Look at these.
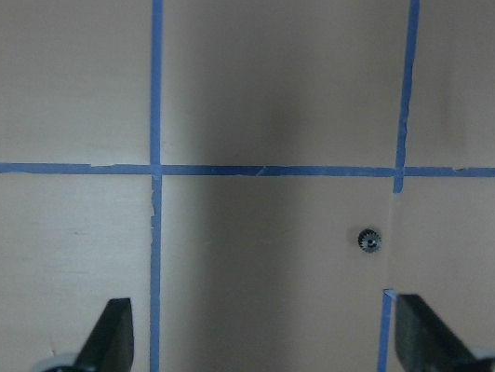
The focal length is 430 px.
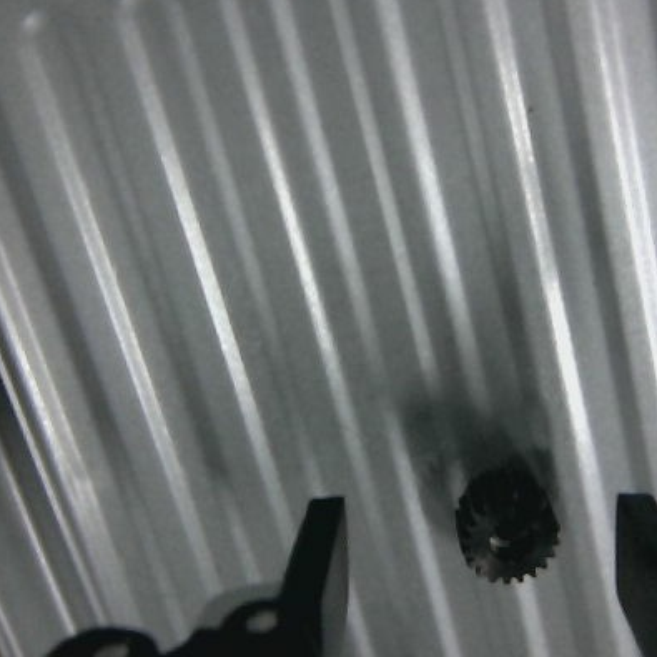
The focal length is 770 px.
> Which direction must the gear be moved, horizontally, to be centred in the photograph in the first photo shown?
Left
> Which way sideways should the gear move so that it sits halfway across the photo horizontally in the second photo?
Left
